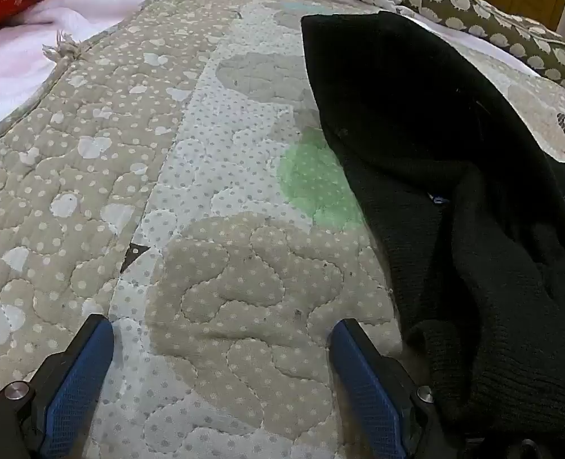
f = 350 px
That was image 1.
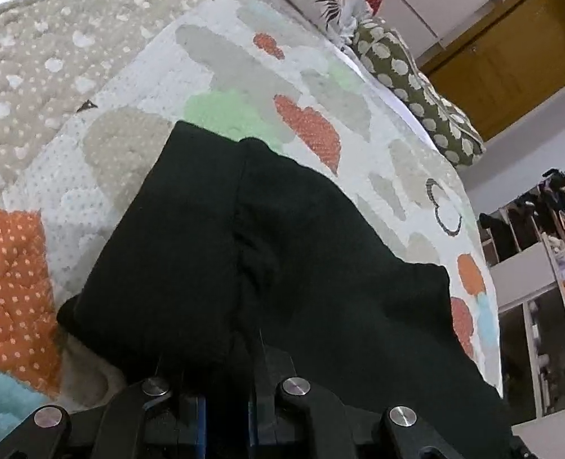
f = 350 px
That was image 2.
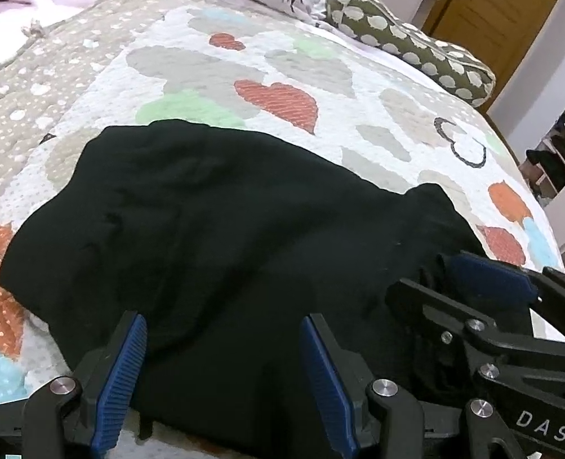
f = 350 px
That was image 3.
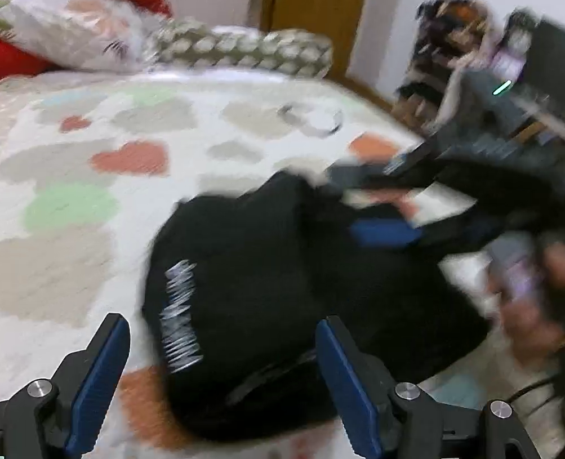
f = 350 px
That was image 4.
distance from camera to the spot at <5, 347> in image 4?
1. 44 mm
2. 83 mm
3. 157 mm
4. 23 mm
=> 3
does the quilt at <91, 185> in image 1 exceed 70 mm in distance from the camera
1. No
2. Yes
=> 2
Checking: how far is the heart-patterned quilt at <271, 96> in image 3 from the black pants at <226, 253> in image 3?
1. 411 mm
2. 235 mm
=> 2
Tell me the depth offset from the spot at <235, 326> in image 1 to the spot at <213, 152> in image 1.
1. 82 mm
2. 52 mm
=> 2
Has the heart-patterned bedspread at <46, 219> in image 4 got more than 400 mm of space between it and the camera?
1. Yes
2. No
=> 2
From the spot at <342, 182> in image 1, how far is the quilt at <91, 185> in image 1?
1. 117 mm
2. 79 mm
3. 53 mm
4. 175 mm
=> 1
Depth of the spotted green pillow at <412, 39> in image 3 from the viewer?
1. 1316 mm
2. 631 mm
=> 2
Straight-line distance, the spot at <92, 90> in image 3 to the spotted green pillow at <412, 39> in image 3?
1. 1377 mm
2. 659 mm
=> 2
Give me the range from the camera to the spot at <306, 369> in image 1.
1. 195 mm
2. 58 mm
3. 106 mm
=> 3
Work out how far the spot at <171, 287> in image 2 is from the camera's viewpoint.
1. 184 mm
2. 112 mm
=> 2
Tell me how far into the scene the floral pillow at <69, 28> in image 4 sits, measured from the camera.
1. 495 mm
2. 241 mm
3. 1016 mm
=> 1
